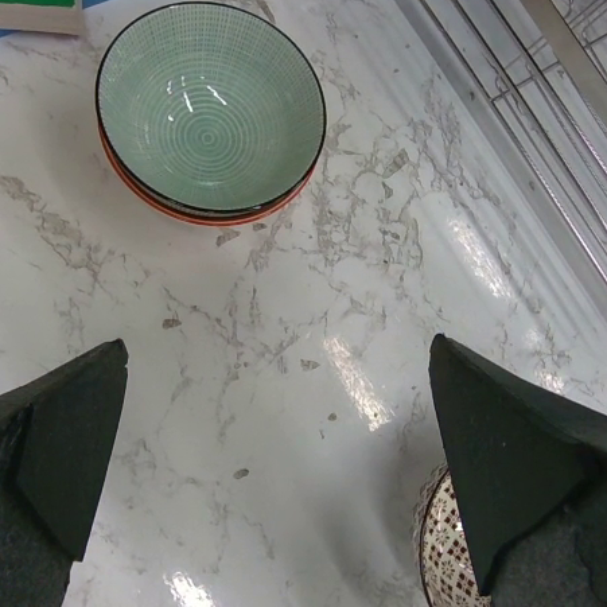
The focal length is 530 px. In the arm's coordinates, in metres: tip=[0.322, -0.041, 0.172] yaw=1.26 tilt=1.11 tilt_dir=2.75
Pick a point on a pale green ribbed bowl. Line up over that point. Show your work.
Pale green ribbed bowl: pixel (213, 108)
Where the gripper would land: (231, 379)
Error right in the image ≈ -0.016 m
Error up in the image ≈ 0.150 m
Image right, in the arm's axes = (cos(yaw), sin(yaw)) = (cos(1.26), sin(1.26)) = (0.306, 0.952)
Image up, in the arm's axes = (-sin(yaw), cos(yaw)) = (-0.952, 0.306)
Move = error right · image right + error up · image up = -0.016 · (0.306, 0.952) + 0.150 · (-0.952, 0.306) = (-0.148, 0.031) m
New position = tip + move = (0.322, -0.041) + (-0.148, 0.031) = (0.174, -0.010) m
Distance to move = √((-0.148)² + 0.031²) = 0.151 m
Lined up before moving (within 0.02 m)? 0.151 ≥ 0.02, so no
